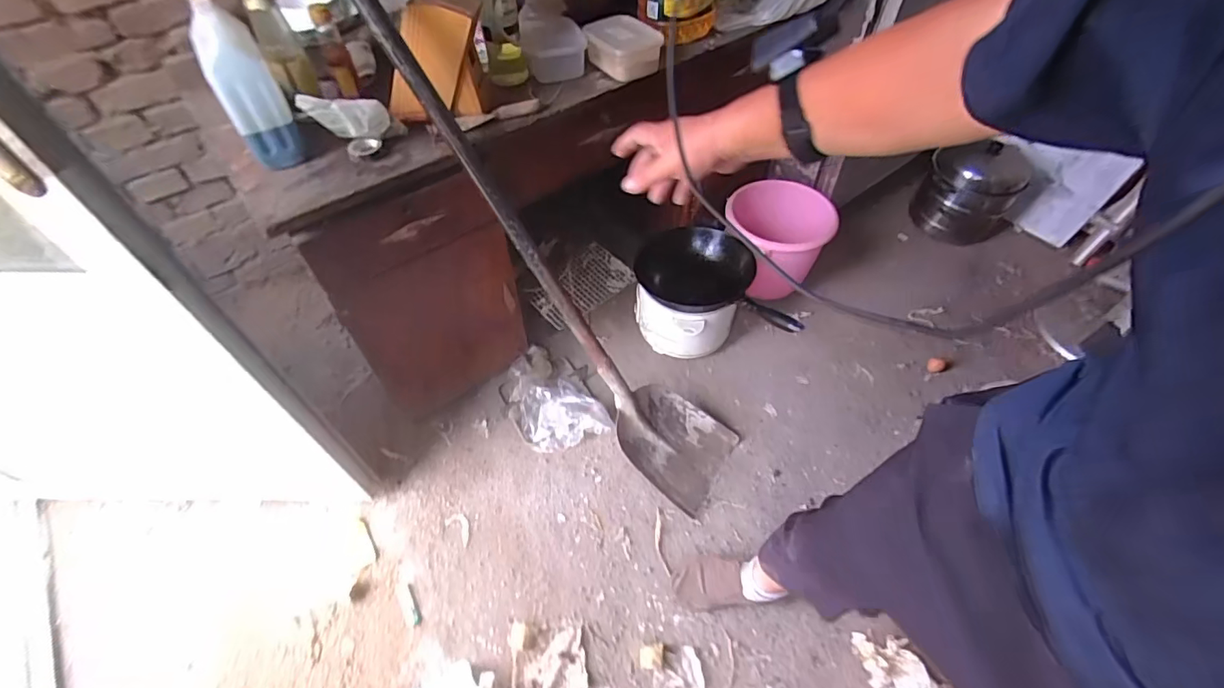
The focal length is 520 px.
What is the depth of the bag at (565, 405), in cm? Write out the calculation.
Edges: (531, 345), (603, 434)
Actual size ≈ 27.6 cm
Apparent size = √((603 − 531)² + (434 − 345)²) = 114 px
Depth = focal length × actual size / apparent size = 520 × 27.6 / 114 = 125.9 cm
